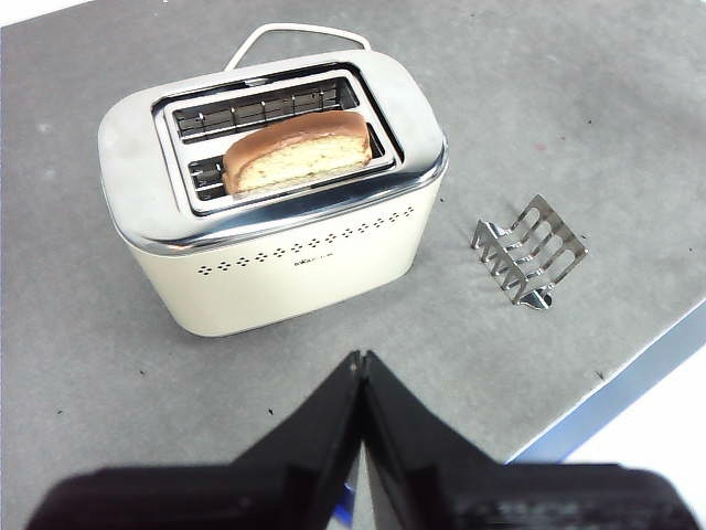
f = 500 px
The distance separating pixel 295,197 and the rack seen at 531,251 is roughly 0.314m.
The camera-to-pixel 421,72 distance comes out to 0.677m.
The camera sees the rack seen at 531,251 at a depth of 0.554m.
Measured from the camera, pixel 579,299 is 0.532m away.
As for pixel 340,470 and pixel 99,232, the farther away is pixel 99,232.
